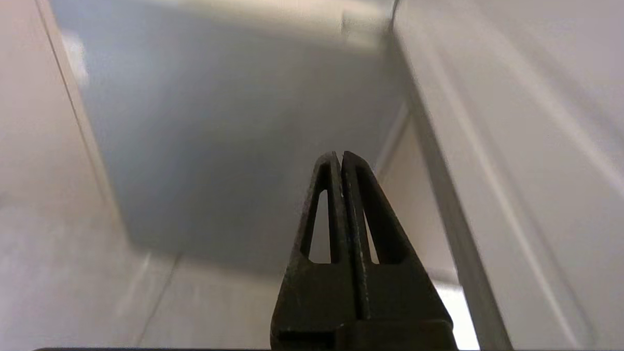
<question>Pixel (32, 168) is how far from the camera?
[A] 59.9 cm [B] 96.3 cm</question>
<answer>[B] 96.3 cm</answer>
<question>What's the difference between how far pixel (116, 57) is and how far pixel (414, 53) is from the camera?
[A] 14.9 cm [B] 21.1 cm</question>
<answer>[B] 21.1 cm</answer>
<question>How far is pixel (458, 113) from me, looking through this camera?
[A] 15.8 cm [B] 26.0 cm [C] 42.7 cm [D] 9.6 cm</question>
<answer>[B] 26.0 cm</answer>
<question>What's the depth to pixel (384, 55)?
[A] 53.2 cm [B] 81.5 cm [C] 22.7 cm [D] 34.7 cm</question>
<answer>[A] 53.2 cm</answer>
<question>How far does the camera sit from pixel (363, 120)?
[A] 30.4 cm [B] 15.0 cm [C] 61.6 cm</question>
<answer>[C] 61.6 cm</answer>
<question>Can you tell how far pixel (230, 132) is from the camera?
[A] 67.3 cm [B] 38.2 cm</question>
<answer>[A] 67.3 cm</answer>
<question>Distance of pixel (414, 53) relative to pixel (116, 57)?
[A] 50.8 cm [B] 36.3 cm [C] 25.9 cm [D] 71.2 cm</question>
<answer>[A] 50.8 cm</answer>
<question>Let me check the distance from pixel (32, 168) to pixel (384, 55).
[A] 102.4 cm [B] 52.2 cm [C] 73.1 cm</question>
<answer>[A] 102.4 cm</answer>
